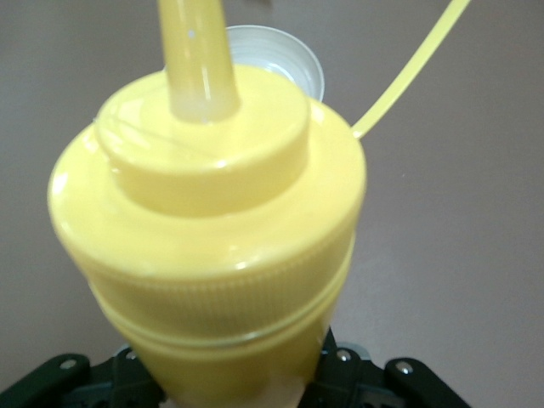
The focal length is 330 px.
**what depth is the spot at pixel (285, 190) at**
Seen from the camera, the spot at pixel (285, 190) lies at a depth of 8.4 cm.

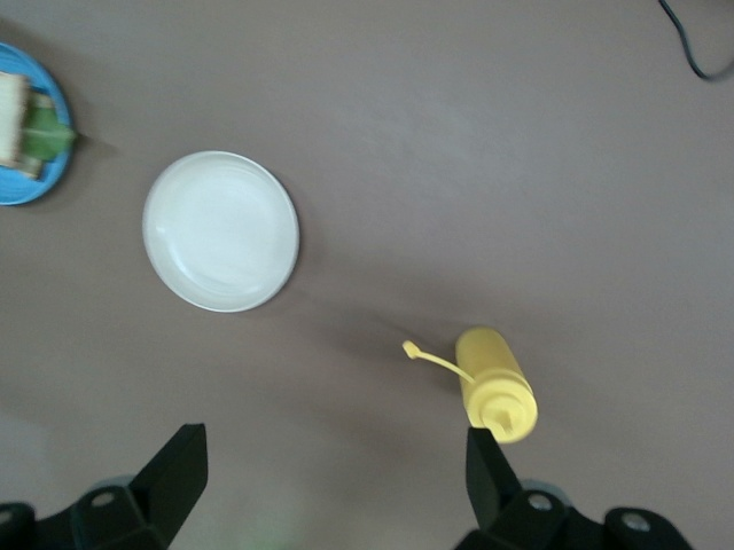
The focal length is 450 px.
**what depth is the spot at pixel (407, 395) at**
Seen from the camera, the spot at pixel (407, 395) lies at a depth of 58.1 cm.

